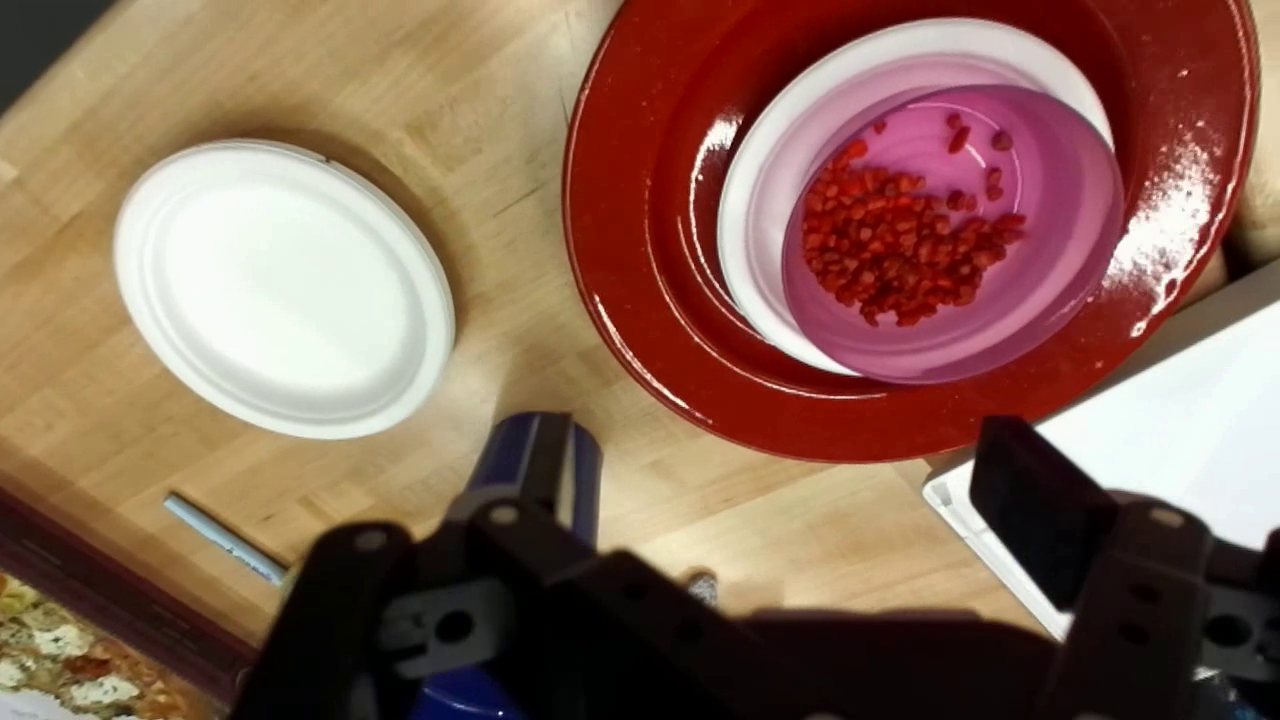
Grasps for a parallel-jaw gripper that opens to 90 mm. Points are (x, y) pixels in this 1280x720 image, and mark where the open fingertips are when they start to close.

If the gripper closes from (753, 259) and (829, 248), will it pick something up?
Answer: Yes

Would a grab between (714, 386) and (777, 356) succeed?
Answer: No

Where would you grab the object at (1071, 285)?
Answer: [[777, 317], [846, 280]]

